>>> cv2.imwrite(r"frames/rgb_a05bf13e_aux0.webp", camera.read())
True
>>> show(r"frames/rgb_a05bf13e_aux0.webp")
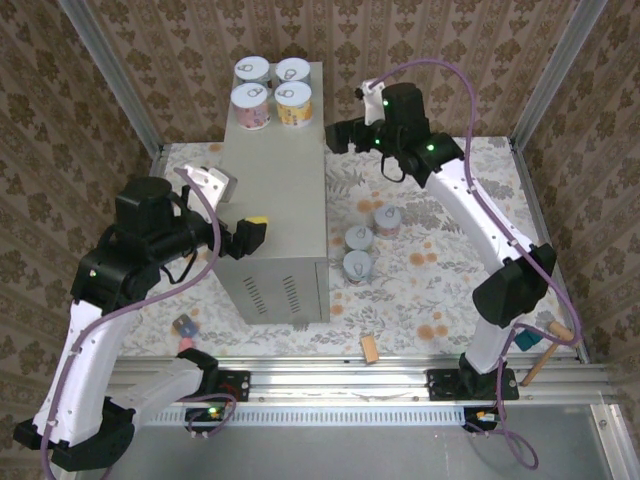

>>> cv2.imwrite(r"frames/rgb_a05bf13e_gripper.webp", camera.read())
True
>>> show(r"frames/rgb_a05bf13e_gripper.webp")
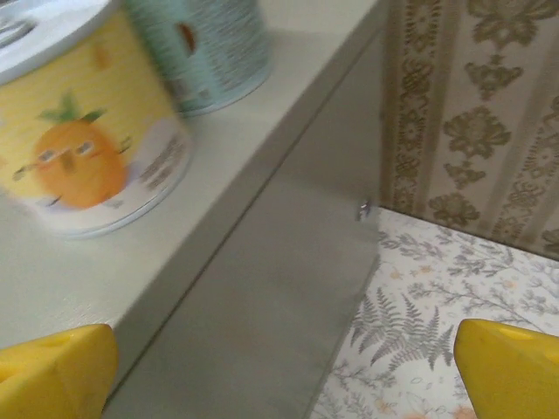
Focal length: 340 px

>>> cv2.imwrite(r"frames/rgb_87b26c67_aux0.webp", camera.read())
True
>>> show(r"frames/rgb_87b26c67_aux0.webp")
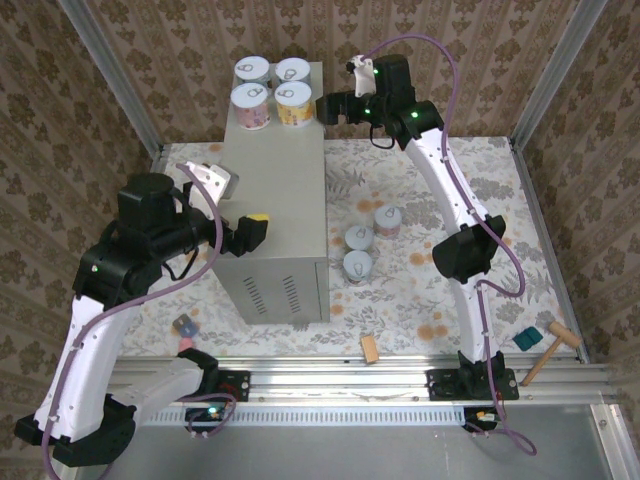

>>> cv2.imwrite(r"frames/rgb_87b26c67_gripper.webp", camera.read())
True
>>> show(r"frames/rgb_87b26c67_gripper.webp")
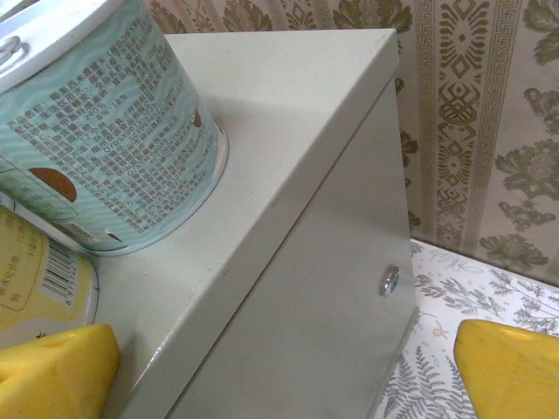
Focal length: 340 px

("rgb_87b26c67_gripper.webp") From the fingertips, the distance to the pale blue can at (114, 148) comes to 3 in.
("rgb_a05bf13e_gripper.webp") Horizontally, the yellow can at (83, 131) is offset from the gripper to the left.
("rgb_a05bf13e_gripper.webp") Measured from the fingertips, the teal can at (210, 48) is 5 in away.
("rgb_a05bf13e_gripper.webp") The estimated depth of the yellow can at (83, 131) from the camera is 4 in.
